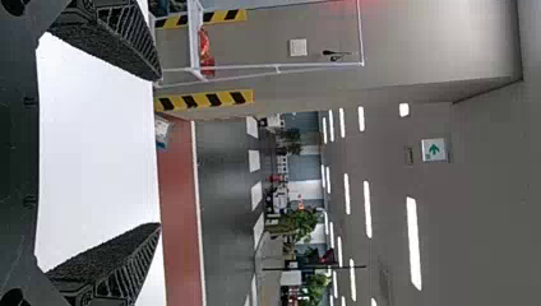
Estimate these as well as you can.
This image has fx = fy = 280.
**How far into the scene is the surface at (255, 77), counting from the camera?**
205.9 cm.

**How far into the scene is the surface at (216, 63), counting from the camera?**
209.7 cm.

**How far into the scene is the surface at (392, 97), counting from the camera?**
234.5 cm.

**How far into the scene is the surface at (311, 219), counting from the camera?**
931.6 cm.

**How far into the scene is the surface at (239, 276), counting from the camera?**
493.2 cm.

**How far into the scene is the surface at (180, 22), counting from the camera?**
210.8 cm.

